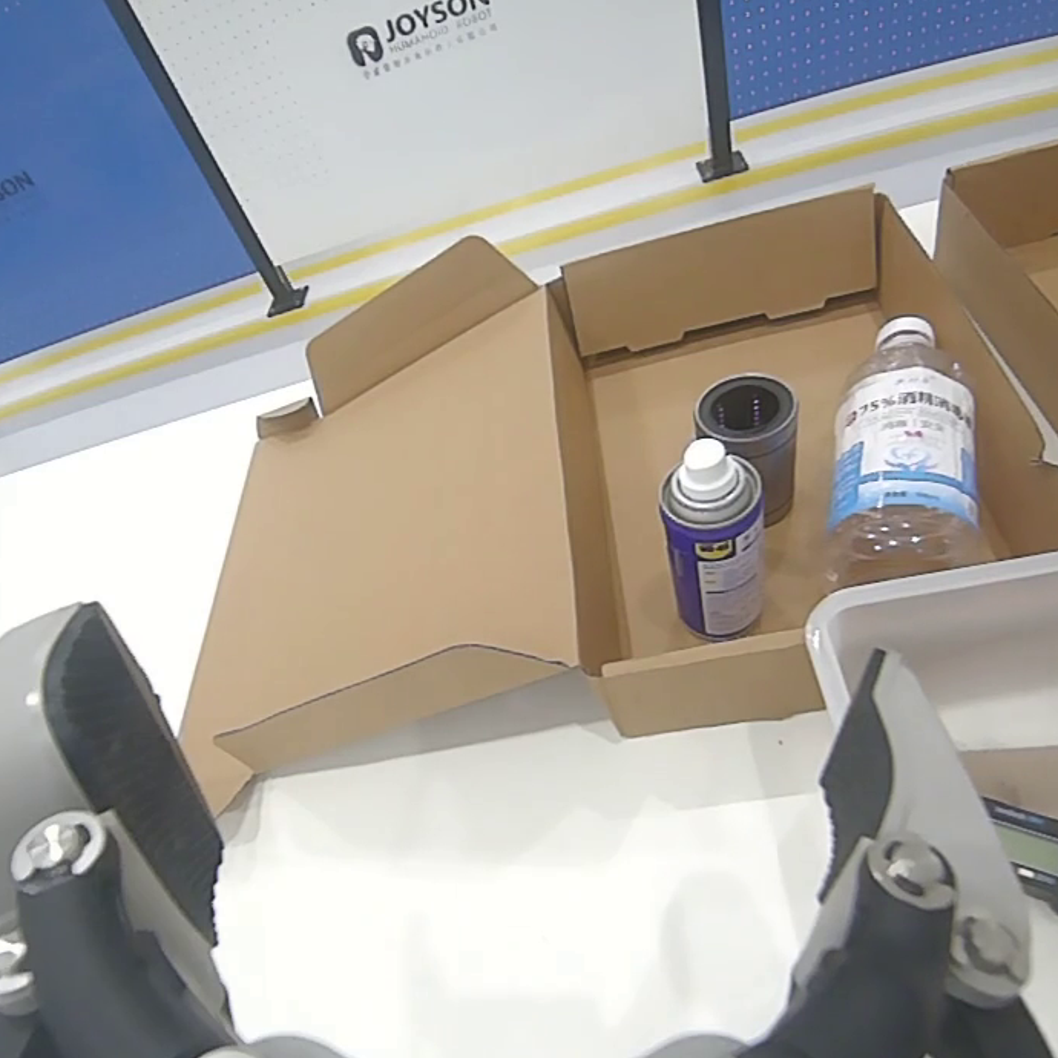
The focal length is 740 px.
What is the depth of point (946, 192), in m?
0.435
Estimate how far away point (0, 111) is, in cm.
209.0
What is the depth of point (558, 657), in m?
0.328
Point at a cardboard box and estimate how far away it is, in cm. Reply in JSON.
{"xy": [450, 529], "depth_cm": 41.9}
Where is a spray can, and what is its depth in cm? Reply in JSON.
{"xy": [715, 512], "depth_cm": 30.9}
